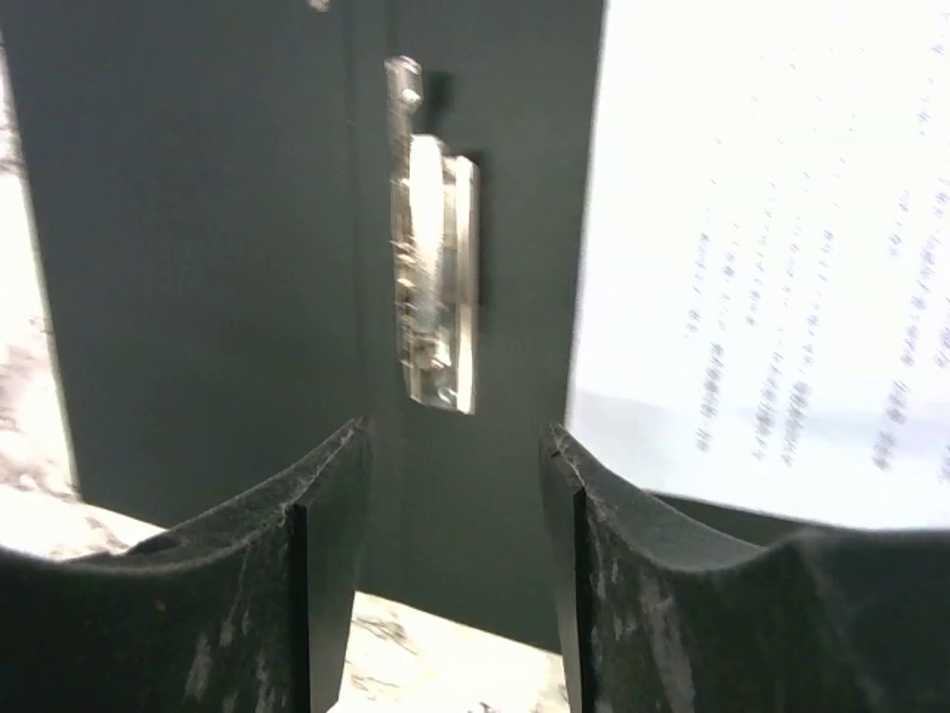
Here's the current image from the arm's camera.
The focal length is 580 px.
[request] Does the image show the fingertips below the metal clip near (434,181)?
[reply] yes
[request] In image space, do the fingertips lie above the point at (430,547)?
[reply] yes
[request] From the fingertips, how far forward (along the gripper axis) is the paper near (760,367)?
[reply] around 4.0 centimetres
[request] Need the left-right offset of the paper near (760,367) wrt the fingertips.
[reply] 9.9 centimetres right
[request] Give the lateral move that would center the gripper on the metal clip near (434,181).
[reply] 0.9 centimetres left
